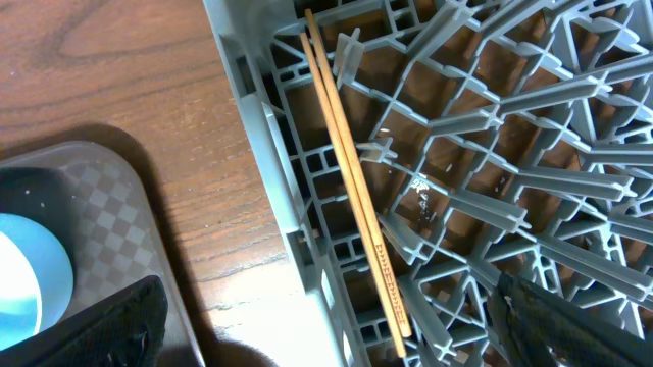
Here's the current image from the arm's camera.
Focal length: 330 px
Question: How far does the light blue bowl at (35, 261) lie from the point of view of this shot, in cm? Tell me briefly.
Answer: Close to 22 cm.

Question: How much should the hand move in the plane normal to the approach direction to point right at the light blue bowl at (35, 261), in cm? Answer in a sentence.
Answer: The gripper should go 19 cm to the left and 7 cm down.

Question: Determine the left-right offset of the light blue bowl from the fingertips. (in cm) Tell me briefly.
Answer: Should be 19 cm to the left.

